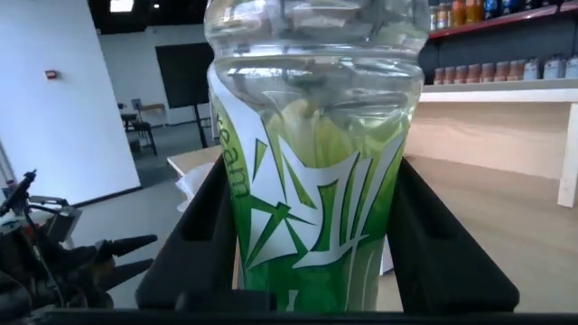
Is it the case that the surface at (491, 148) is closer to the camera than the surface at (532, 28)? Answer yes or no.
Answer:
Yes.
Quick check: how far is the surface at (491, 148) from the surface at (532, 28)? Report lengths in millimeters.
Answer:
Roughly 1810 mm.
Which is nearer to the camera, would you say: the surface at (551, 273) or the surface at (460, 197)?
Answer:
The surface at (551, 273).
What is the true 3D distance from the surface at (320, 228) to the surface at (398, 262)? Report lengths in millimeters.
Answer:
Roughly 30 mm.
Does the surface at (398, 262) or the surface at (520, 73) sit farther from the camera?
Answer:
The surface at (520, 73).
